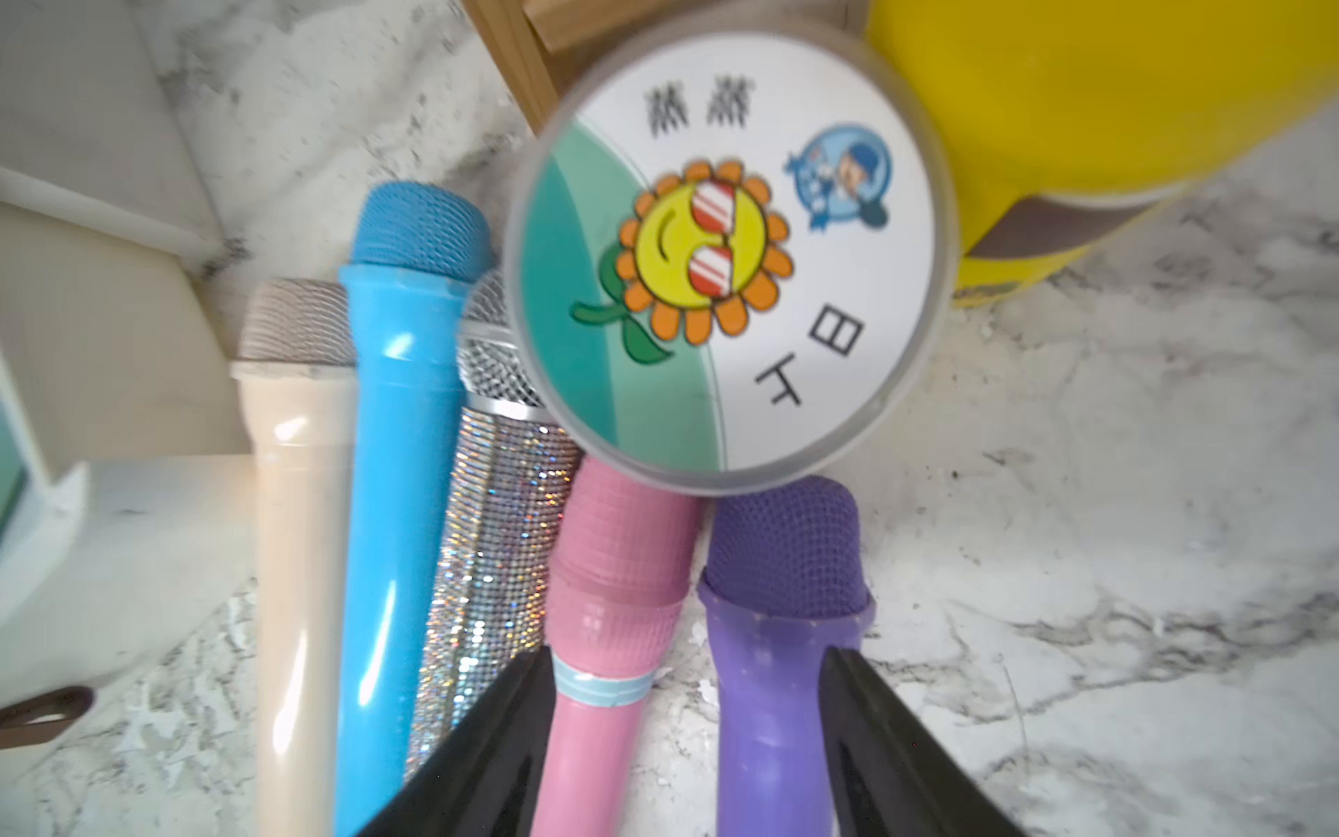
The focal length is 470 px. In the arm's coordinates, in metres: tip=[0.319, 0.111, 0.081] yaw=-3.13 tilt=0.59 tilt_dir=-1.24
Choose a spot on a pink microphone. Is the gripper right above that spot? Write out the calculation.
Pink microphone: at (623, 551)
Going straight down, the gripper lands at: (700, 626)
Gap right in the image ≈ -0.022 m
Gap up in the image ≈ 0.018 m
Image right, in the arm's axes = (cos(yaw), sin(yaw)) = (cos(-3.13), sin(-3.13)) = (-1.000, -0.012)
Image up, in the arm's axes = (-sin(yaw), cos(yaw)) = (0.012, -1.000)
Move = gap right · image right + gap up · image up = -0.022 · (-1.000, -0.012) + 0.018 · (0.012, -1.000) = (0.022, -0.018) m
Goal = tip + move = (0.319, 0.111) + (0.022, -0.018) = (0.341, 0.093) m
Distance to move = √(0.022² + (-0.018)²) = 0.028 m
Lined up (within 0.02 m)? 0.028 ≥ 0.02, so no
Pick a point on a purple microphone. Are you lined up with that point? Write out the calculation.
Purple microphone: at (785, 551)
Going straight down, the gripper lands at: (700, 626)
Gap right in the image ≈ 0.022 m
Gap up in the image ≈ 0.020 m
Image right, in the arm's axes = (cos(yaw), sin(yaw)) = (cos(-3.13), sin(-3.13)) = (-1.000, -0.012)
Image up, in the arm's axes = (-sin(yaw), cos(yaw)) = (0.012, -1.000)
Move = gap right · image right + gap up · image up = 0.022 · (-1.000, -0.012) + 0.020 · (0.012, -1.000) = (-0.022, -0.020) m
Goal = tip + move = (0.319, 0.111) + (-0.022, -0.020) = (0.297, 0.091) m
Distance to move = √((-0.022)² + (-0.020)²) = 0.030 m
Lined up (within 0.02 m)? 0.030 ≥ 0.02, so no
